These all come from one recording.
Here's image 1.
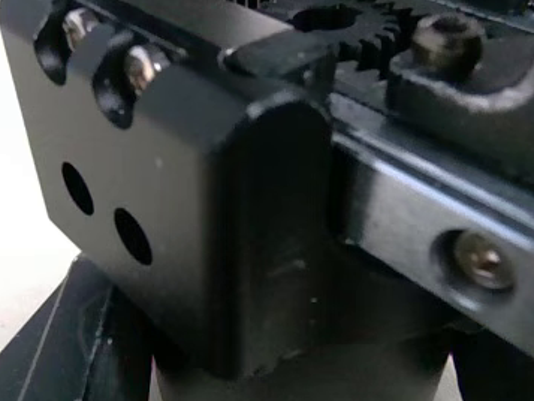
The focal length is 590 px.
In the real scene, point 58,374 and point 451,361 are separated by 2.6in, point to point.
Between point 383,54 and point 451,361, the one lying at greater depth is point 451,361.
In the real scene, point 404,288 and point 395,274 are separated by 0.1in, point to point.
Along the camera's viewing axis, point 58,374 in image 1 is 2.4in out.
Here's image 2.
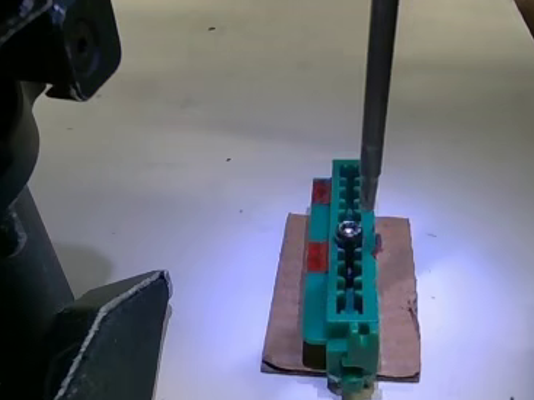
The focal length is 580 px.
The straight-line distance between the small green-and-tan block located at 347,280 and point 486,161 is 2.8in.
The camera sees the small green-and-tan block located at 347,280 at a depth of 3.7in.
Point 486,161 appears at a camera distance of 5.7in.
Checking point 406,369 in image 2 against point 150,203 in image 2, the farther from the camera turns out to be point 150,203 in image 2.
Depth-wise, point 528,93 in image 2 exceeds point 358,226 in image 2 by 2.9in.
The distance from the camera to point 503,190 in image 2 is 5.3in.
